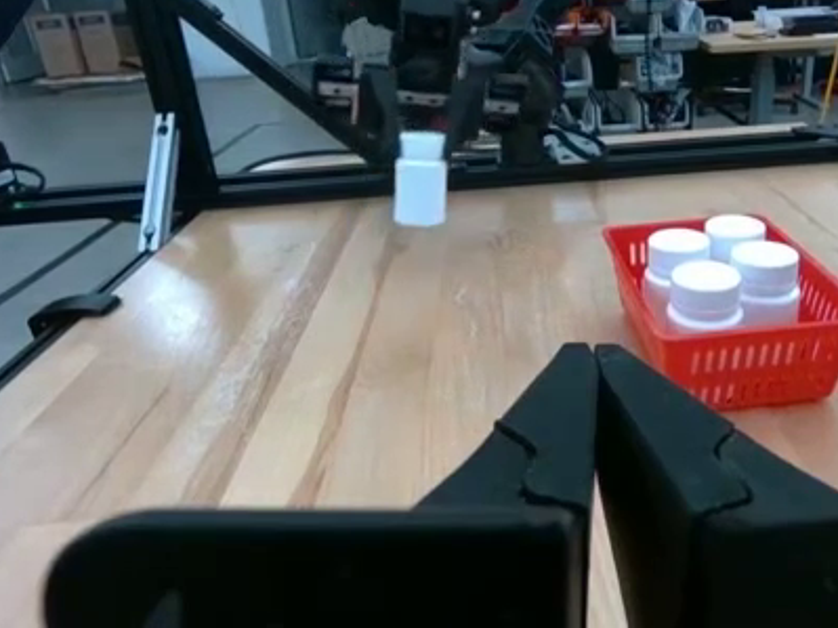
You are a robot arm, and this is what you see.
For a two-finger grasp, how wide is the white bottle @ (702,295), in cm? Return JSON.
Answer: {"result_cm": 3.5}
